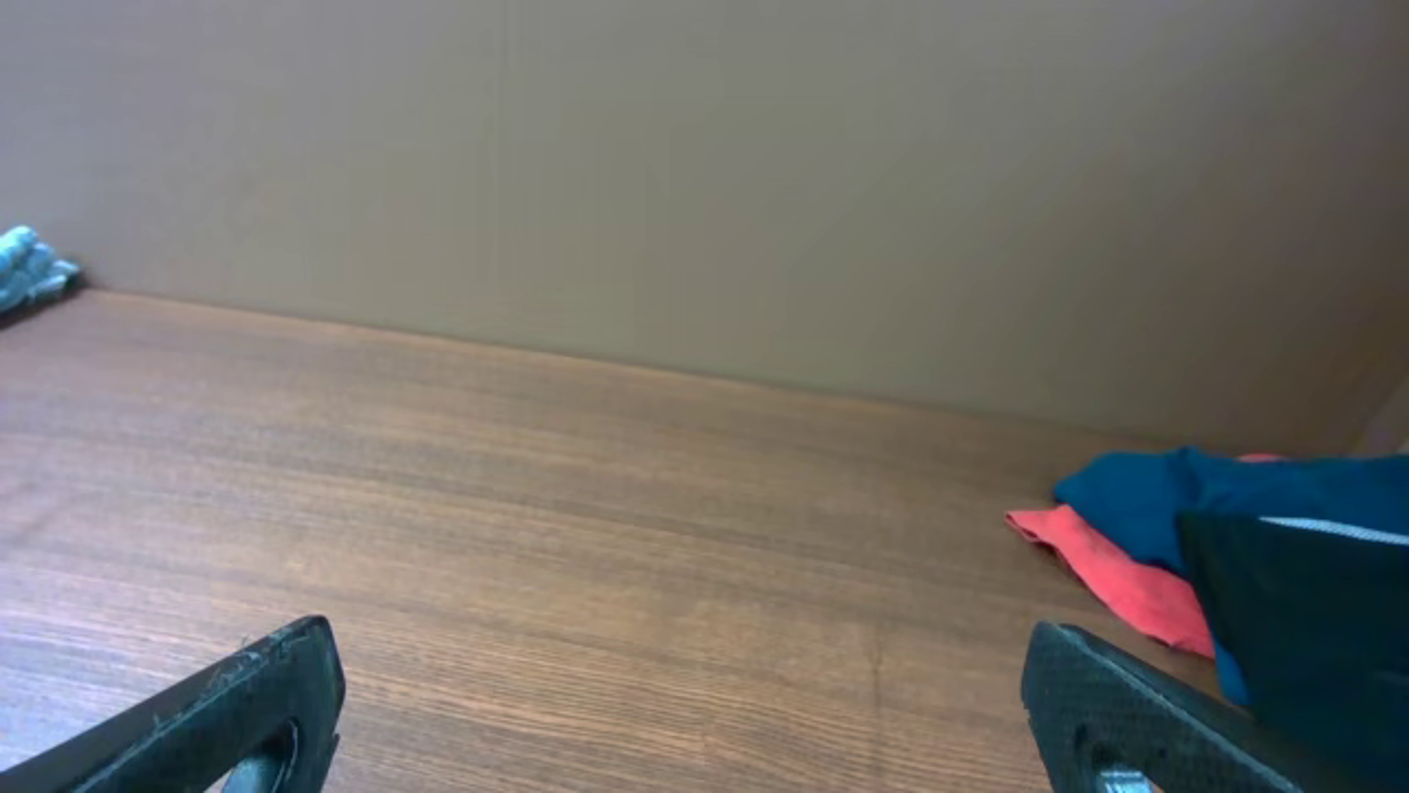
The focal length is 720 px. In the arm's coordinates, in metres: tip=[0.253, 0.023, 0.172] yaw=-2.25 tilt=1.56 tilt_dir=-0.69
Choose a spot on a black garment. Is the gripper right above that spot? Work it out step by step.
Black garment: at (1304, 591)
Where the gripper would land: below the image
Gap right in the image ≈ 0.313 m
Gap up in the image ≈ 0.201 m
Image right, in the arm's axes = (cos(yaw), sin(yaw)) = (cos(-2.25), sin(-2.25)) = (-0.628, -0.778)
Image up, in the arm's axes = (-sin(yaw), cos(yaw)) = (0.778, -0.628)
Move = gap right × image right + gap up × image up = 0.313 × (-0.628, -0.778) + 0.201 × (0.778, -0.628) = (-0.040, -0.370) m
Goal = tip + move = (0.253, 0.023) + (-0.040, -0.370) = (0.213, -0.347) m
Length of the move = √((-0.040)² + (-0.370)²) = 0.372 m
Lined up (within 0.02 m)? 0.372 ≥ 0.02, so no
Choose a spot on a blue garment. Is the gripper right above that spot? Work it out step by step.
Blue garment: at (1132, 487)
Where the gripper would land: below the image
Gap right in the image ≈ 0.290 m
Gap up in the image ≈ 0.308 m
Image right, in the arm's axes = (cos(yaw), sin(yaw)) = (cos(-2.25), sin(-2.25)) = (-0.628, -0.778)
Image up, in the arm's axes = (-sin(yaw), cos(yaw)) = (0.778, -0.628)
Move = gap right × image right + gap up × image up = 0.290 × (-0.628, -0.778) + 0.308 × (0.778, -0.628) = (0.058, -0.419) m
Goal = tip + move = (0.253, 0.023) + (0.058, -0.419) = (0.311, -0.396) m
Length of the move = √(0.058² + (-0.419)²) = 0.423 m
Lined up (within 0.02 m)? 0.423 ≥ 0.02, so no
